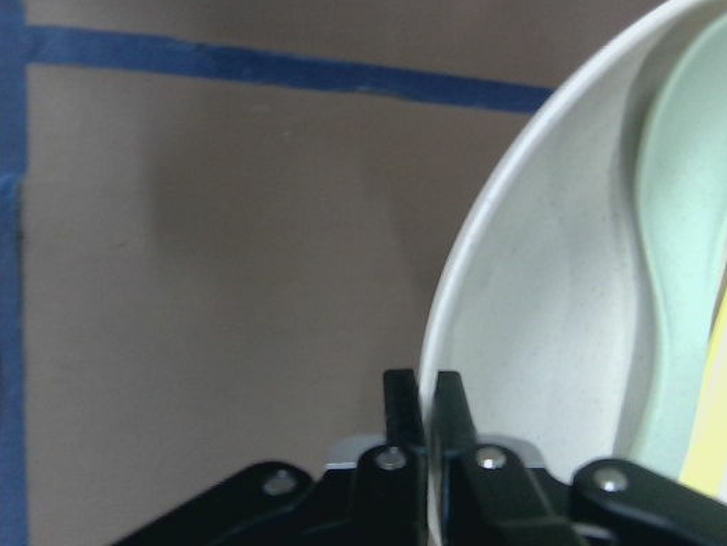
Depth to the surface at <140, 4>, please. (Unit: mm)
186 millimeters
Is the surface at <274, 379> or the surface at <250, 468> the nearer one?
The surface at <250, 468>
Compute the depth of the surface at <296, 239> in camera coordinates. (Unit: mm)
229 millimeters
